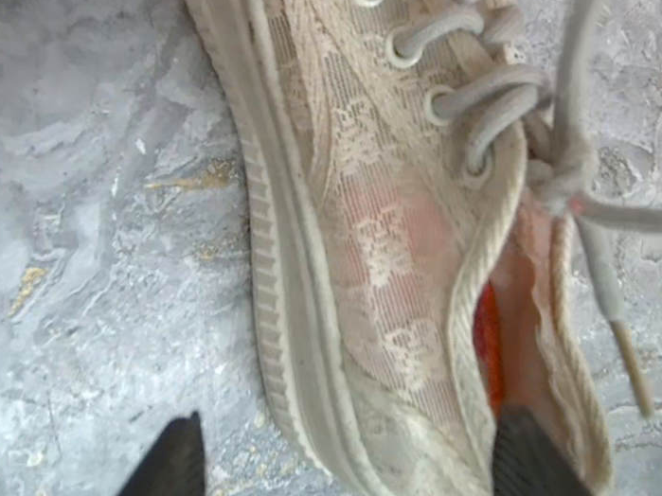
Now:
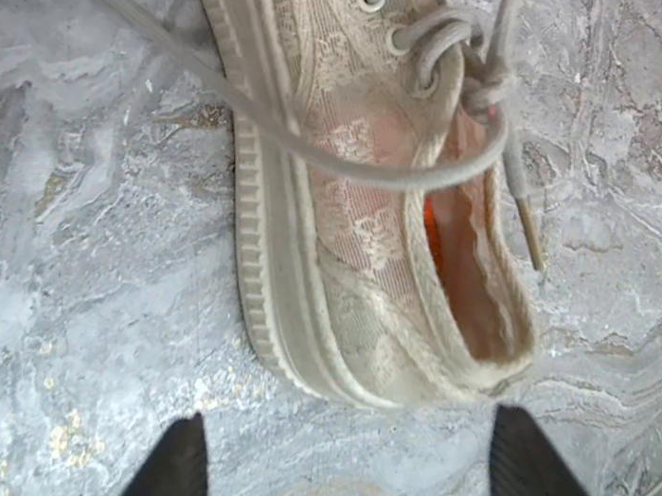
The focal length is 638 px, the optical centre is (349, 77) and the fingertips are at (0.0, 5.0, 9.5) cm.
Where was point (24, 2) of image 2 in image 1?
out of view
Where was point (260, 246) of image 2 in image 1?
[280, 328]
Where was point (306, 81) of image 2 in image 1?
[321, 163]
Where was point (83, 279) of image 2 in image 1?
[74, 378]
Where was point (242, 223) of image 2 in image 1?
[260, 297]
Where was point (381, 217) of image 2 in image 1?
[418, 329]
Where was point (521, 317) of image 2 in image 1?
[593, 429]
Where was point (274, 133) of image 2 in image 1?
[286, 216]
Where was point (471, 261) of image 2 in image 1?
[532, 348]
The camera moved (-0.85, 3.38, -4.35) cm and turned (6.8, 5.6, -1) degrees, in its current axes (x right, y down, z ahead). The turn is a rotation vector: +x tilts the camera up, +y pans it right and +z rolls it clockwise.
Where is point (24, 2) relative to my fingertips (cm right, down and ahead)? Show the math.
Match in image 1: out of view, so can't triangulate
Depth by eye ≈ 18.5 cm
Right of the camera = (x - centre x) * depth / focal length = (24 - 349) * 18.5 / 638 = -9.4 cm
Down from the camera = (y - centre y) * depth / focal length = (2 - 77) * 18.5 / 638 = -2.2 cm
Offset = (right, down, depth) - fingertips = (-9.4, -2.2, 18.5) - (0.0, 5.0, 9.5) = (-9.4, -7.2, 9.0) cm
Would the fingertips close on that exact spot? no
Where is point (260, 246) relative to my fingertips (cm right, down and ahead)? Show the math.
Match in image 1: (280, 328)
Lens distortion: small
Without the rotation = (280, 328) rotated by (-6.8, -5.6, 1) degrees = (205, 423)
Disparity in y = 423 - 246 = 177 px
Pixels from centre = 423 - 77 = 346 px
Depth = (focal length * move down - pixels from centre * move ahead) / disparity = (638 * 3.38 - 346 * (-4.35)) / 177 = (2156.44 - (-1505.1)) / 177 = 3661.54 / 177 = 20.7 cm
Right of the camera ≈ -2.9 cm
Down from the camera ≈ 5.1 cm
Offset = (right, down, depth) - fingertips = (-2.9, 5.1, 20.7) - (0.0, 5.0, 9.5) = (-2.9, 0.1, 11.2) cm
Would the fingertips close on that exact spot? no
